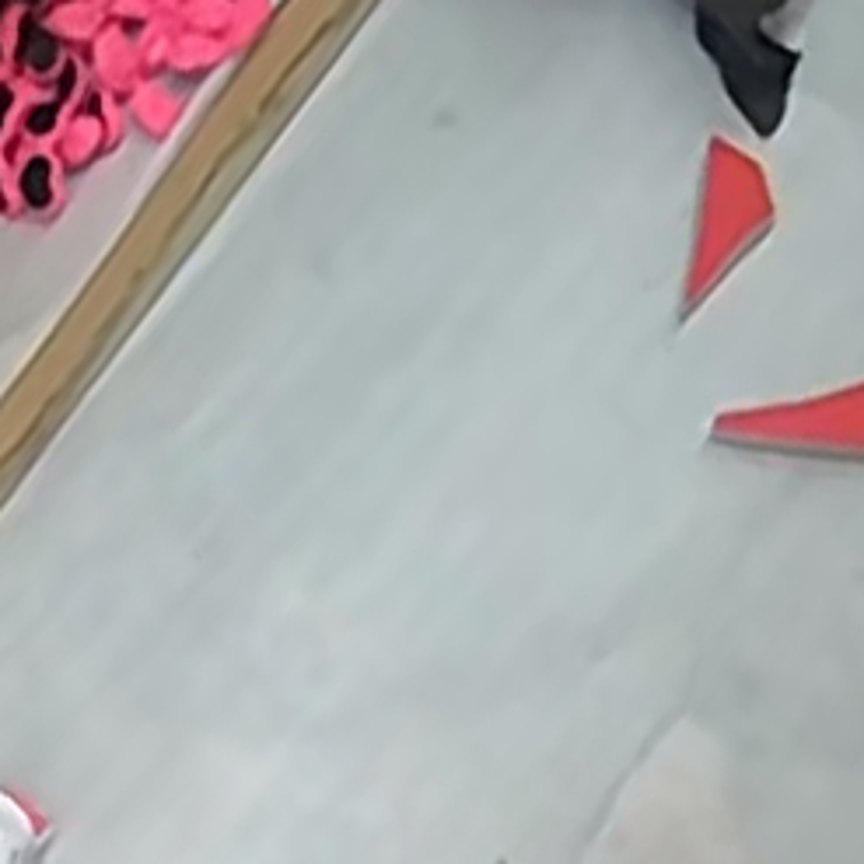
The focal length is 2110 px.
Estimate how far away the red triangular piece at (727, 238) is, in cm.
41.5
